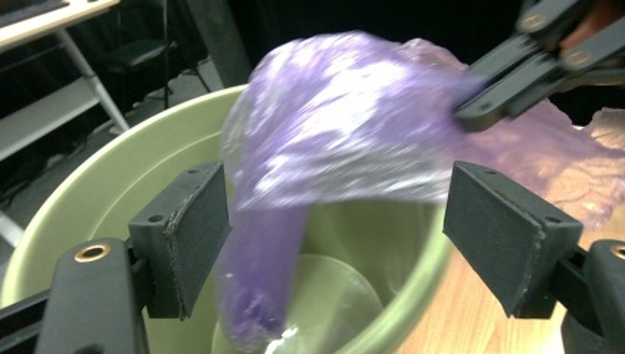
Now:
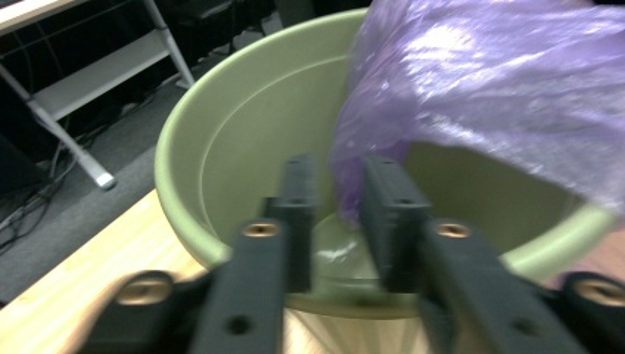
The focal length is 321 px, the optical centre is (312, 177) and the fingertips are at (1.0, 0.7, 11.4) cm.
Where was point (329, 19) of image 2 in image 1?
[218, 94]
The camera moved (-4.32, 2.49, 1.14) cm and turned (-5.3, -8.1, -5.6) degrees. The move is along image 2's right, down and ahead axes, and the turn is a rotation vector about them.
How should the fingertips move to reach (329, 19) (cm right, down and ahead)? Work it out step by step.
In image 1: (218, 94)
Lens distortion: small
Corrected for the turn = (218, 94) rotated by (5.3, 8.1, 5.6) degrees = (273, 58)
Disparity in x = 273 - 329 = -56 px
Pixels from centre = 273 - 312 = -39 px
Depth = (focal length · move right - pixels from centre · move ahead) / disparity = (321 · (-4.32) - (-39) · 1.14) / (-56) = (-1386.72 - (-44.46)) / (-56) = -1342.26 / (-56) = 24.0 cm
Right of the camera = (x - centre x) · depth / focal length = (329 - 312) · 24.0 / 321 = 1.3 cm
Down from the camera = (y - centre y) · depth / focal length = (19 - 177) · 24.0 / 321 = -11.8 cm
Offset = (right, down, depth) - fingertips = (1.3, -11.8, 24.0) - (1.0, 0.7, 11.4) = (0.3, -12.5, 12.6) cm
Between the fingers? no
